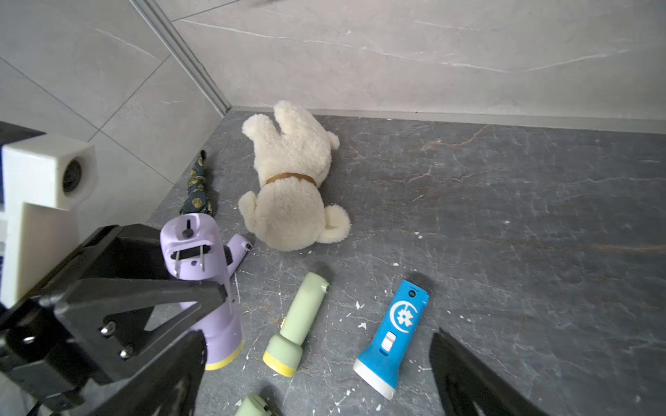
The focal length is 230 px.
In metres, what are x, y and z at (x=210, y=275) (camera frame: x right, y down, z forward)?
(-0.071, 0.040, 0.151)

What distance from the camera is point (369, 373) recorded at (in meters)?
0.24

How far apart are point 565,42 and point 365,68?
27.3 cm

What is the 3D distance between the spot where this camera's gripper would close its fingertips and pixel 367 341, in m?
0.24

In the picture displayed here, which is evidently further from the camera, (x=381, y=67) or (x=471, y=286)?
(x=381, y=67)

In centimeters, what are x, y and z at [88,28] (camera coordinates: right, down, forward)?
(-49.9, -36.1, 50.1)

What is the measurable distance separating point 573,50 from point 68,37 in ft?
2.86

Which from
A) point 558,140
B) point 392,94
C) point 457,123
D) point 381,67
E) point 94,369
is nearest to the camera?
point 94,369

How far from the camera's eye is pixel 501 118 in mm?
375

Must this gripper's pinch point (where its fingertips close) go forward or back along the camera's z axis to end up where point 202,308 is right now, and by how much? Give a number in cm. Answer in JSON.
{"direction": "forward", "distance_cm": 5.2}

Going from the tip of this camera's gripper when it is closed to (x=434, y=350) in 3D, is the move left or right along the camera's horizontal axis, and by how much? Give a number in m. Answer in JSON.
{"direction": "right", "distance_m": 0.045}

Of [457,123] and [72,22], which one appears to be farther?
[72,22]

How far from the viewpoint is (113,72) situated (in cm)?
54.8

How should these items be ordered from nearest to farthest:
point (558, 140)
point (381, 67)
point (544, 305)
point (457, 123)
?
point (544, 305) < point (558, 140) < point (457, 123) < point (381, 67)

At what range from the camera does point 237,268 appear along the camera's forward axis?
1.398 ft

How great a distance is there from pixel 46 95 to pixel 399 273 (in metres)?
0.75

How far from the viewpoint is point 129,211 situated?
0.63 metres

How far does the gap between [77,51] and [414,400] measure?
838 mm

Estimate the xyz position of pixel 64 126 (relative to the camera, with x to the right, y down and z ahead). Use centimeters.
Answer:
(-55.5, -16.5, 50.3)

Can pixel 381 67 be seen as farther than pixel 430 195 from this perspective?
Yes

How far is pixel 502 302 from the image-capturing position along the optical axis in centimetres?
26.6

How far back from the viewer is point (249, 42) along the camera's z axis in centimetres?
52.4

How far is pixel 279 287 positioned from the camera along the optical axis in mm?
378

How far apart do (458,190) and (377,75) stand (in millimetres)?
253

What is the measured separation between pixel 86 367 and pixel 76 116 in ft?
2.04

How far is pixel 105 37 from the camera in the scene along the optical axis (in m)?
0.53

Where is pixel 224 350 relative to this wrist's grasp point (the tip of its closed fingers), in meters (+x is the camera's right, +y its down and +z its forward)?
(-0.072, 0.048, 0.079)
